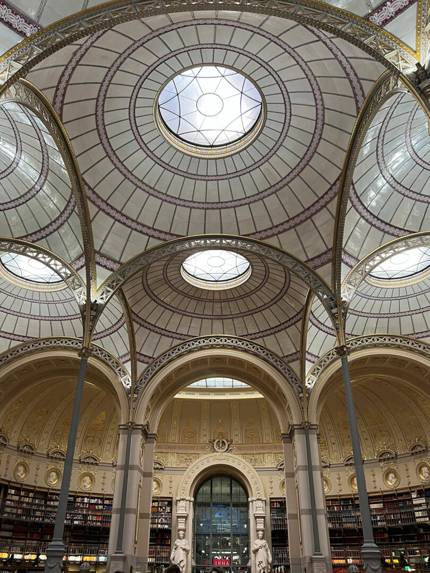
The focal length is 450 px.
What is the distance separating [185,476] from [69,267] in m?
16.0

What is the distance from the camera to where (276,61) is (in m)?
14.1

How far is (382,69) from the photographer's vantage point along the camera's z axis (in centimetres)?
1245

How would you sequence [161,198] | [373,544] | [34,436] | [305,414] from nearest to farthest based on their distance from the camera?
[373,544], [161,198], [305,414], [34,436]

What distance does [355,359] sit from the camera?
74.8ft

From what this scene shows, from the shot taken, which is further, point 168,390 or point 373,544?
point 168,390

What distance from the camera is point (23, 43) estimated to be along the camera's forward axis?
9.16m

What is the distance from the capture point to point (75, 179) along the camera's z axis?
1531cm

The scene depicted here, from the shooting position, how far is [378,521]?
2442 cm

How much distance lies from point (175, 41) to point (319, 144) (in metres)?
5.86

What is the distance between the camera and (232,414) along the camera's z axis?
29.3m

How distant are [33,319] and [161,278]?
7413 mm

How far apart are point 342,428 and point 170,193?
1849 cm

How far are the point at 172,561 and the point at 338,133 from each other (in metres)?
20.5

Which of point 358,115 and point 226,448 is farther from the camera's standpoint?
point 226,448

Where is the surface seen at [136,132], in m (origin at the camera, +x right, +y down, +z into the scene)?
(-2.83, -5.55, 16.16)

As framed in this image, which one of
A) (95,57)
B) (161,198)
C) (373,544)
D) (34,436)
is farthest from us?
(34,436)

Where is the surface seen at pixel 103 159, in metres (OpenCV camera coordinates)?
(-4.03, -4.59, 16.23)

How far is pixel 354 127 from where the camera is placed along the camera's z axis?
13.6 meters

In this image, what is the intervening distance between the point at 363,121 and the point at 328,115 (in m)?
1.74

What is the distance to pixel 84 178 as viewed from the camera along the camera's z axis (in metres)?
16.1

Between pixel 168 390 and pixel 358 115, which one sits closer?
pixel 358 115

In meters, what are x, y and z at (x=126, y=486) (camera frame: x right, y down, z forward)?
(-3.97, 9.00, 20.11)
